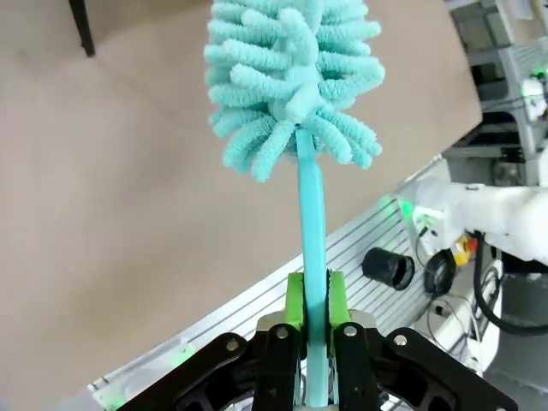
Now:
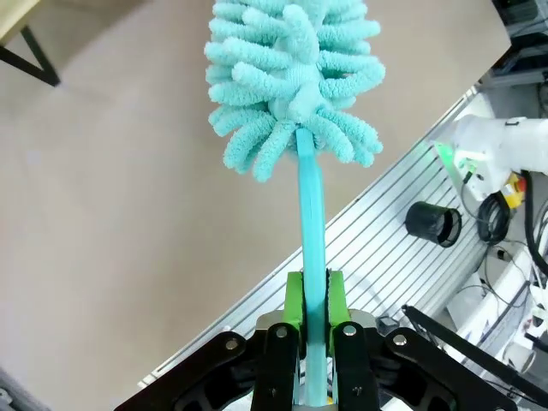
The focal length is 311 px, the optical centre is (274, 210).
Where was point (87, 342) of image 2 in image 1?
[52, 327]
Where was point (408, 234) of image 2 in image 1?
[363, 275]
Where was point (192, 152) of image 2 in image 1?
[203, 158]
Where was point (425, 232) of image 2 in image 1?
[379, 274]
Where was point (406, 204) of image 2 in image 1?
[365, 247]
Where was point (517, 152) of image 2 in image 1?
[473, 214]
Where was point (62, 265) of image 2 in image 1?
[46, 240]
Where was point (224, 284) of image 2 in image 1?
[205, 290]
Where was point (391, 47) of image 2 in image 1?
[385, 105]
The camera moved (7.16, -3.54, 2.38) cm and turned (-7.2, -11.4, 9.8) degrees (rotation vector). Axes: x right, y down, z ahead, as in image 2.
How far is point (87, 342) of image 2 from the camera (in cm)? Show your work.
Match in image 1: (52, 327)
Lens distortion: too large to triangulate
Depth ≈ 36.3 cm
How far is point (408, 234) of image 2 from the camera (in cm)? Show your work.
Match in image 1: (363, 275)
Lens distortion: too large to triangulate
Depth ≈ 66.0 cm
